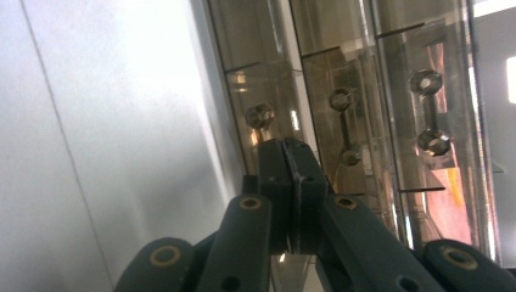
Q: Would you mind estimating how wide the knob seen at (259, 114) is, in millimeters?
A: 11
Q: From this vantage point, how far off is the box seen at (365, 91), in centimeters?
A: 11.7
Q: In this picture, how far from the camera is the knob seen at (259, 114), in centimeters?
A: 10.3
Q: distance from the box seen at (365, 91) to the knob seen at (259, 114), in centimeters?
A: 5.0
